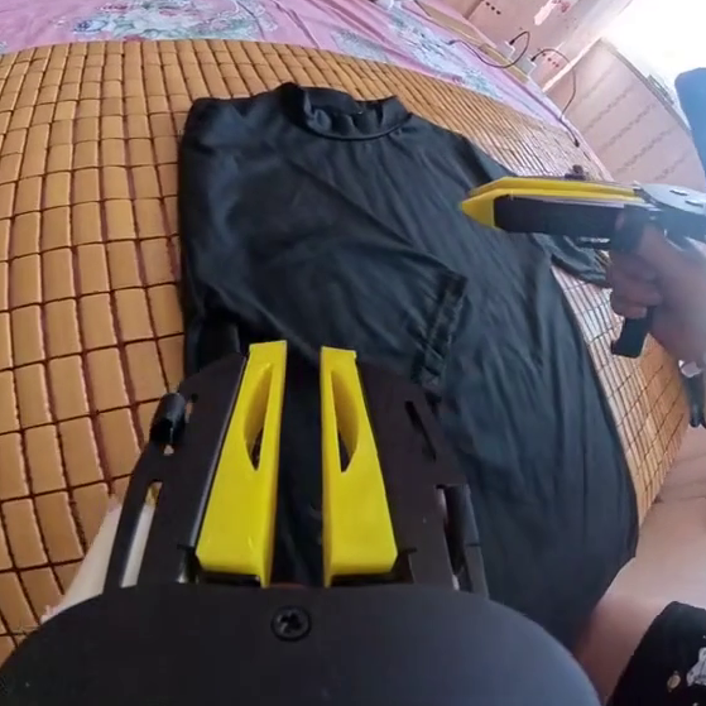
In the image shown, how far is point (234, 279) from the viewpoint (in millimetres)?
237

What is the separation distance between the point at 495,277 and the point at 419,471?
344 mm

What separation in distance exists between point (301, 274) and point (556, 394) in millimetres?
288

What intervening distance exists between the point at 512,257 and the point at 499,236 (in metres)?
0.030

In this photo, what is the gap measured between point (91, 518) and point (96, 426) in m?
0.053

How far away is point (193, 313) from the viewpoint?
0.213 m

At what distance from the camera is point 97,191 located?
0.208 m

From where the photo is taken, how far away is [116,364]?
0.183 metres

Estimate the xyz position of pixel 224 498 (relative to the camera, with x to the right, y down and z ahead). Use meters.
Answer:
(-0.027, 0.031, 0.069)

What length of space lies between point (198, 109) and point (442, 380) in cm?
32.3

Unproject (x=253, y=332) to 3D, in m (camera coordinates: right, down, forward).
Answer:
(-0.066, -0.013, 0.229)

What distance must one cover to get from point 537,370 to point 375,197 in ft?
0.787

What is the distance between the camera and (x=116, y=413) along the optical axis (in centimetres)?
17.4

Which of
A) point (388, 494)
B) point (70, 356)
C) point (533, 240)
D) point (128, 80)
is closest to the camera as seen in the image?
point (388, 494)

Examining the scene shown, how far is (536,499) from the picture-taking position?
11.49 inches

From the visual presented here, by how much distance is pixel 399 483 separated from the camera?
3.06 inches

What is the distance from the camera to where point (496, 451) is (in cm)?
28.8

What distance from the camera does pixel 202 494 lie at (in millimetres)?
68

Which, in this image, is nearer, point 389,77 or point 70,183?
point 70,183

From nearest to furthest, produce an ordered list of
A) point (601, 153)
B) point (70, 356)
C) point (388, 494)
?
point (388, 494), point (70, 356), point (601, 153)

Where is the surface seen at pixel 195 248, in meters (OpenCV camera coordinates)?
(-0.107, -0.072, 0.221)

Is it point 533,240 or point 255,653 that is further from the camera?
point 533,240
